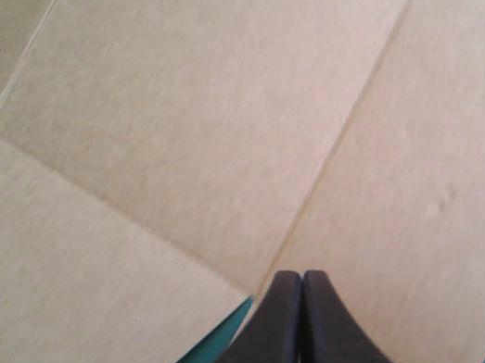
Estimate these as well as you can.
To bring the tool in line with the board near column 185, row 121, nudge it left.
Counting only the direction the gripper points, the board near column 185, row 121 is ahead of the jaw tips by 13.9 centimeters.
